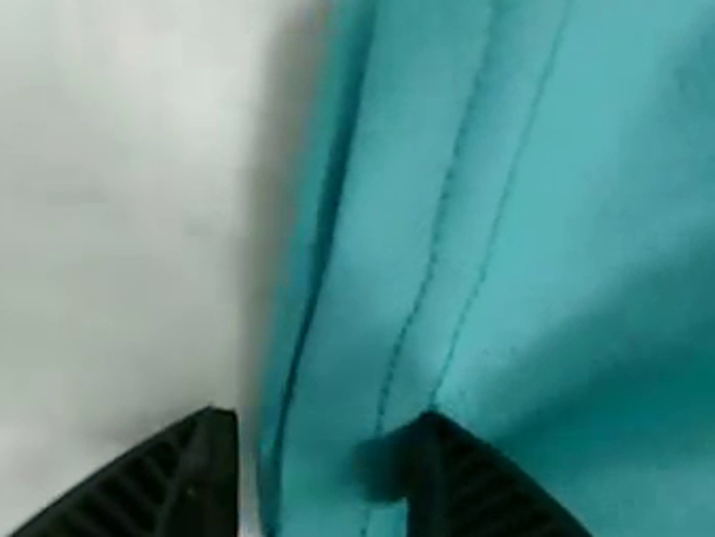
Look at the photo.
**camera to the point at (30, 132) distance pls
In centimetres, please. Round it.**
10 cm

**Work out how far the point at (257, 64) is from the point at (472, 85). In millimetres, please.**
23 mm

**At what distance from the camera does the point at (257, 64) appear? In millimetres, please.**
101 mm

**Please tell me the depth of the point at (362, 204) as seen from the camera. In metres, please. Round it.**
0.10 m

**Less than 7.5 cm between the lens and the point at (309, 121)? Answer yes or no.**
no

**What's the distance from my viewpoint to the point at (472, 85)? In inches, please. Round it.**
4 in

